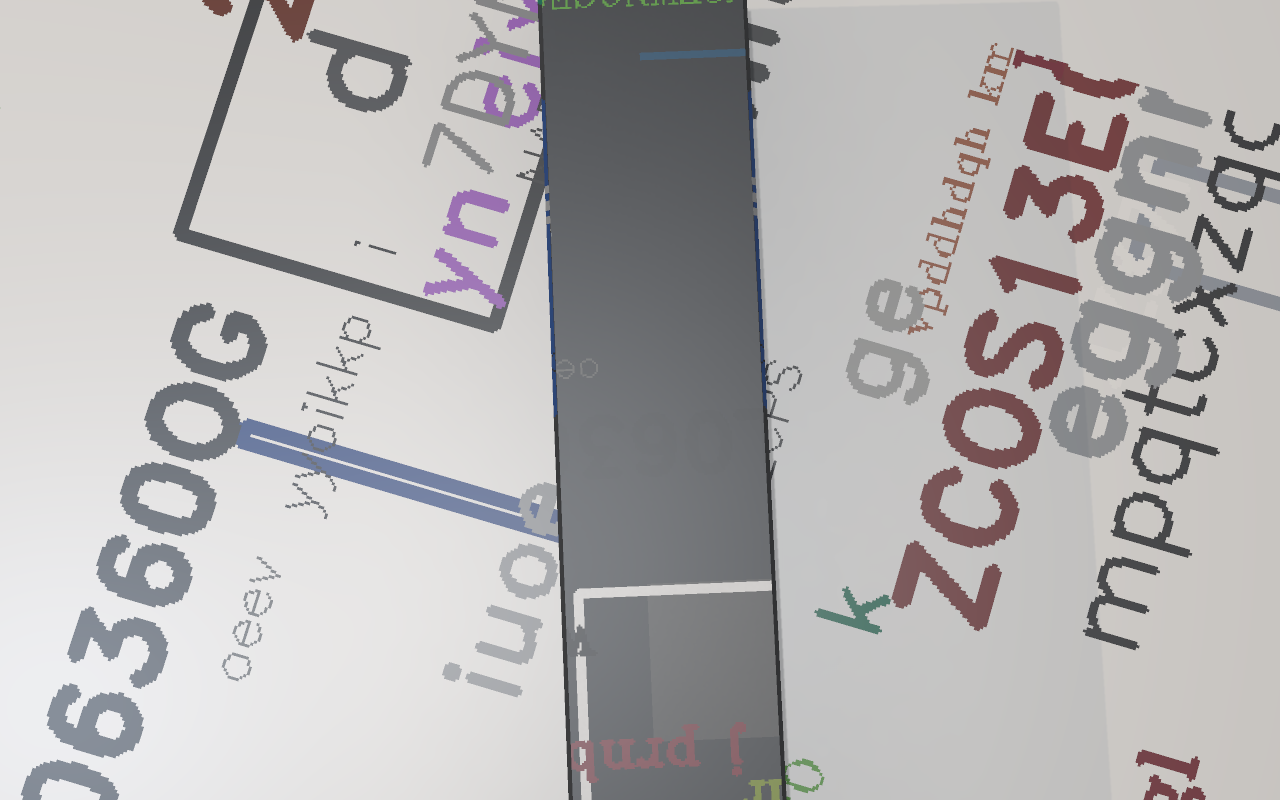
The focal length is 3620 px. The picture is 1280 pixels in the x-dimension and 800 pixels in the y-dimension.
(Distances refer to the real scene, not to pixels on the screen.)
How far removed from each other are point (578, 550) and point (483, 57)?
116 mm

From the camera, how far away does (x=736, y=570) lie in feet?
2.16

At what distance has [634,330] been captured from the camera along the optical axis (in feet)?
2.19

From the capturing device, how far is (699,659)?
655 millimetres

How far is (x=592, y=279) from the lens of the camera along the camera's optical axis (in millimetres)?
668

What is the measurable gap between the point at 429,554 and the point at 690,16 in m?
0.12

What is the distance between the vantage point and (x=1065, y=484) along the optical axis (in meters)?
0.70

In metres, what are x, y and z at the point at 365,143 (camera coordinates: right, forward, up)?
(-0.054, 0.718, 0.051)

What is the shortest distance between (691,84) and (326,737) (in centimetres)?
14.4

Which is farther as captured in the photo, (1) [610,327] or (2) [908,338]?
(2) [908,338]

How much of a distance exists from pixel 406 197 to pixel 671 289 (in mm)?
73

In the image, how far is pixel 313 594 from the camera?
0.70 m

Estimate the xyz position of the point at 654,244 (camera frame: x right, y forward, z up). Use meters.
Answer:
(0.003, 0.670, 0.029)

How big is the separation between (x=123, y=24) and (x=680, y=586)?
0.17 meters

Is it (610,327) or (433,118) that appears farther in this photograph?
(433,118)

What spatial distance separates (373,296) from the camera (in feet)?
2.34

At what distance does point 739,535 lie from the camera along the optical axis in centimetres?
66.0

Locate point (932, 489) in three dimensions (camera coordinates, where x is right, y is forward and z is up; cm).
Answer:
(5.7, 70.5, -1.7)

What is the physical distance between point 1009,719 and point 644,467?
0.09m

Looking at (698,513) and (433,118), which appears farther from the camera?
(433,118)

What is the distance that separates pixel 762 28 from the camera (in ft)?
2.37
